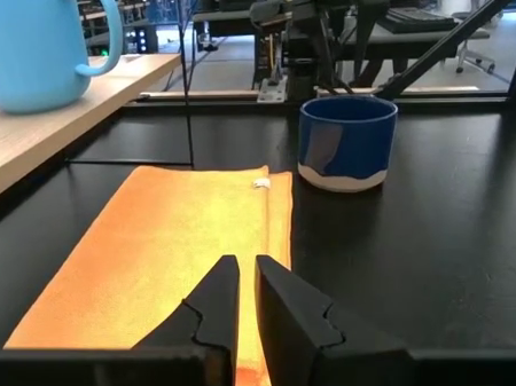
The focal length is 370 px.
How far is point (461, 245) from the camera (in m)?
0.33
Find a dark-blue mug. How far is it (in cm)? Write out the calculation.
Pixel: (359, 133)
Edge pixels: (299, 140), (390, 146)
Size in the image = sqrt((390 - 299)^2 + (146 - 140)^2) = 91 px
True size ≈ 9.8 cm
Distance from the camera = focal length * true size / size in the image = 370 * 9.8 / 91 = 39.8 cm
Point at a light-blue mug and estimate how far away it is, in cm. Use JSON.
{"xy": [34, 80], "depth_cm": 24.6}
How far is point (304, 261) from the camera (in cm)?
32.8
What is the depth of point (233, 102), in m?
0.74
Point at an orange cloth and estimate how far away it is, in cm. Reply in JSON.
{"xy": [180, 218], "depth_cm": 39.0}
